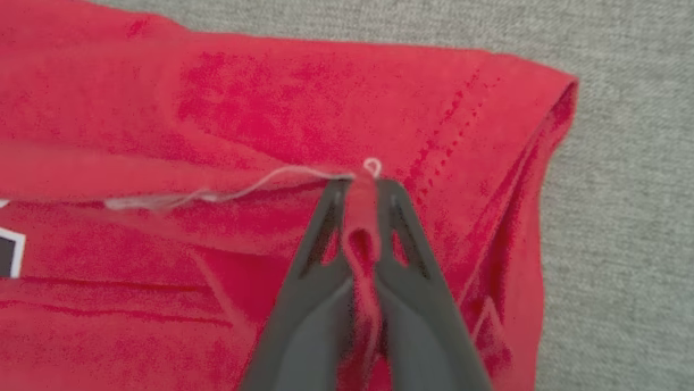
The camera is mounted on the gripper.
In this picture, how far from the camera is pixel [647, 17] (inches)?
Approx. 5.2 inches
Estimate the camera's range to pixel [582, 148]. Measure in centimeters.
Approx. 13.4 centimeters
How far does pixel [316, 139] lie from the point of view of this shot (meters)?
Approx. 0.138 meters
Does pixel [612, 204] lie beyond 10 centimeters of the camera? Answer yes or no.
Yes
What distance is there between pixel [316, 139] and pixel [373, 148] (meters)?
Approx. 0.015 meters
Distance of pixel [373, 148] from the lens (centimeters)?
Approx. 13.4 centimeters
